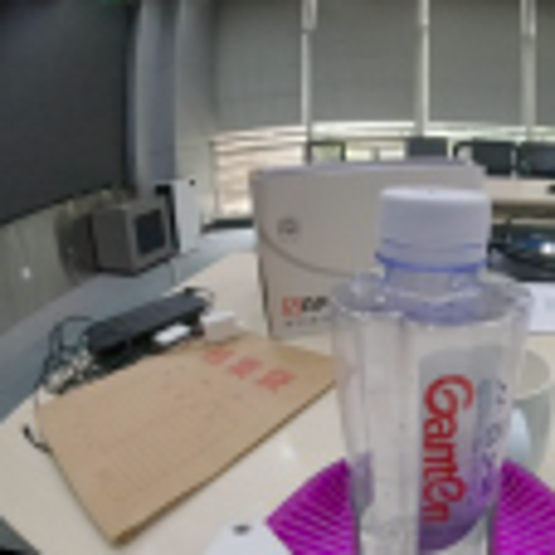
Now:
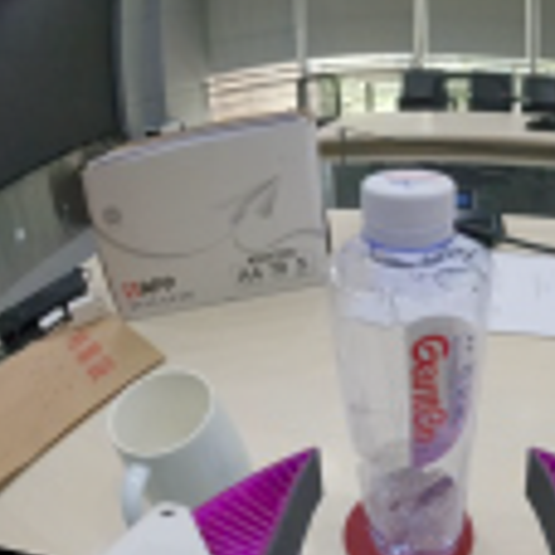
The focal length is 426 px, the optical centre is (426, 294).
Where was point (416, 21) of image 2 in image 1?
[418, 89]
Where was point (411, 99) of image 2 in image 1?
hidden
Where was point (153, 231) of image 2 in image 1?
[330, 247]
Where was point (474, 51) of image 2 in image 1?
[473, 119]
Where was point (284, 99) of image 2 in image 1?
[290, 163]
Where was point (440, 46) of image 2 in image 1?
[440, 114]
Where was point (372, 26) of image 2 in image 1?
[377, 93]
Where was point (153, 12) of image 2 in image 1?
[166, 62]
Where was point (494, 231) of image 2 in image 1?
out of view
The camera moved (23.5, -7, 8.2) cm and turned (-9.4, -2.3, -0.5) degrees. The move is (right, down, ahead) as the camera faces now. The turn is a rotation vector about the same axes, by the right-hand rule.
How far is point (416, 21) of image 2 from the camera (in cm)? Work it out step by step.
In image 1: (418, 89)
Lens distortion: too large to triangulate
Depth by eye ≈ 420.4 cm
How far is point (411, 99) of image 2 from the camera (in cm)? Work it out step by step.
In image 1: hidden, so can't triangulate
Depth by eye ≈ 421.4 cm
